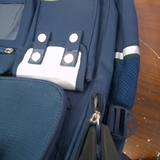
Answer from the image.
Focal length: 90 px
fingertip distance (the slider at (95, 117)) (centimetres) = 1.5
